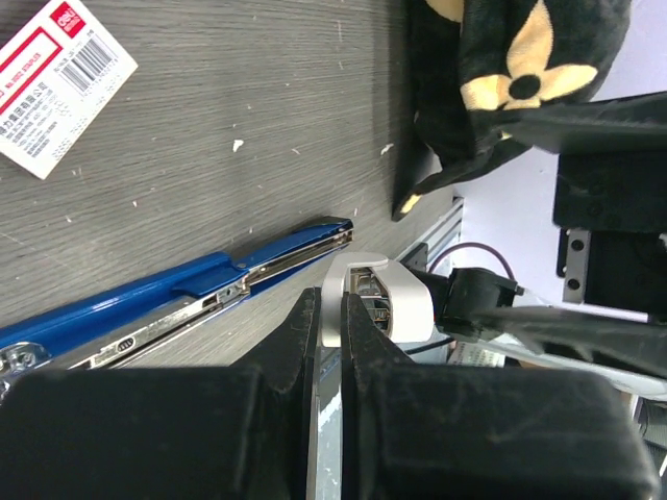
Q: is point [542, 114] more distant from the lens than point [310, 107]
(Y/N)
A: N
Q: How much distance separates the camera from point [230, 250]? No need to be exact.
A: about 29 centimeters
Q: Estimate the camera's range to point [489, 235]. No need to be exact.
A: about 80 centimeters
